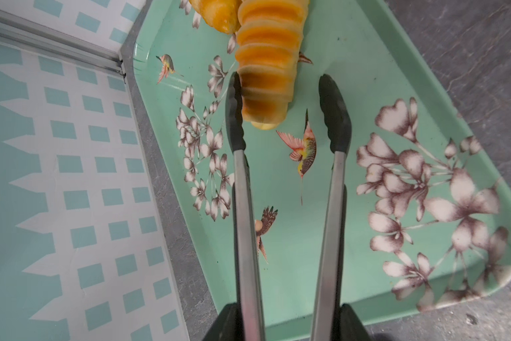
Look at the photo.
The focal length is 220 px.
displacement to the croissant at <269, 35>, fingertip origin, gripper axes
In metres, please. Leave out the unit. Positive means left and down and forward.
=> (0.01, -0.11, 0.15)
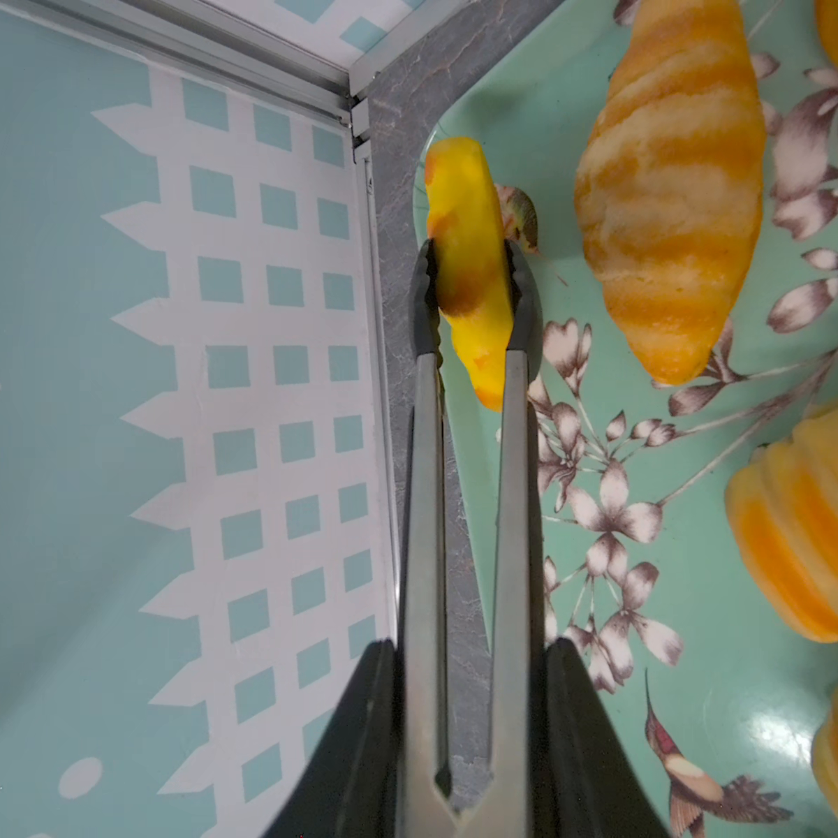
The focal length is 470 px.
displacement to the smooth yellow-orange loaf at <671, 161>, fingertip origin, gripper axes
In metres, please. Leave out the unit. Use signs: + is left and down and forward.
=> (-0.07, -0.09, 0.11)
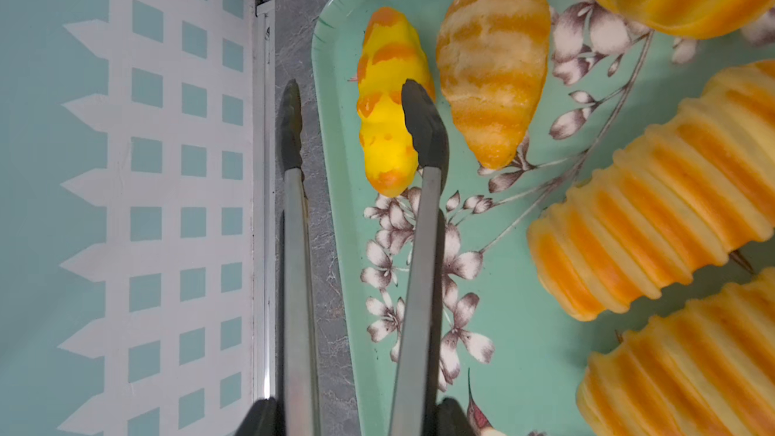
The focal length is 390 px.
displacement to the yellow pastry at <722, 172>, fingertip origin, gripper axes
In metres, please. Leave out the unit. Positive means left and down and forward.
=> (-0.16, -0.02, 0.09)
